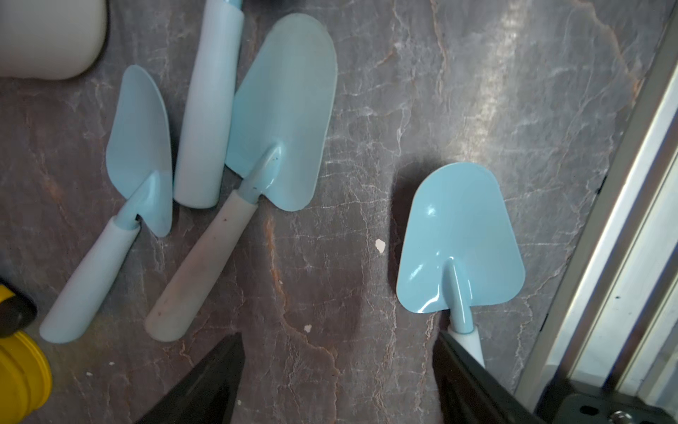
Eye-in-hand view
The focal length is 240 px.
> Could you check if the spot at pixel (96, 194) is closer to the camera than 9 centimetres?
No.
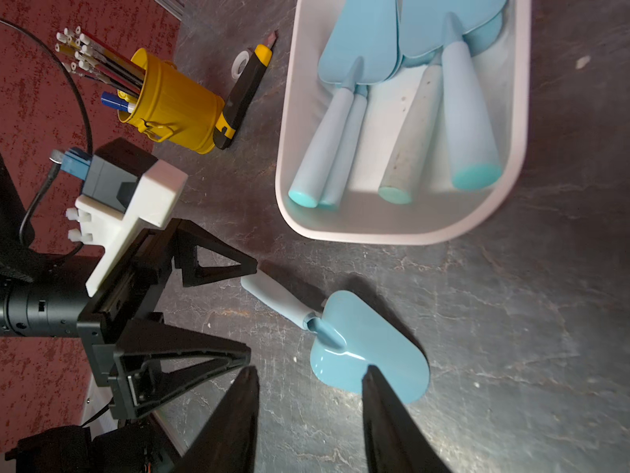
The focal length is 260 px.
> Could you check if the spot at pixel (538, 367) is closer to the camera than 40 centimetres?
Yes.
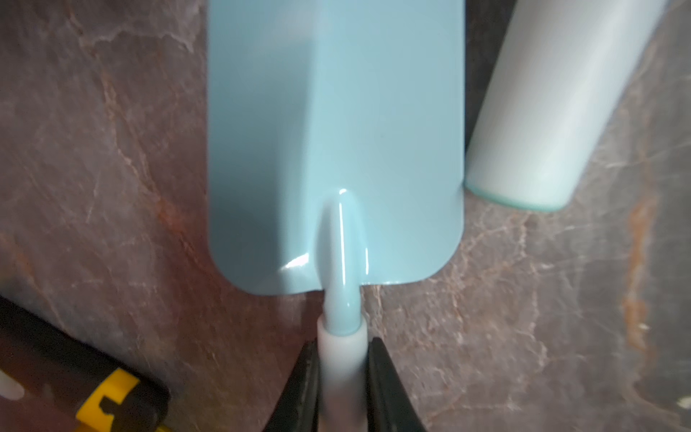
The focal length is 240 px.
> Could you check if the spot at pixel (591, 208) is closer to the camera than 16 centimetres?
Yes.
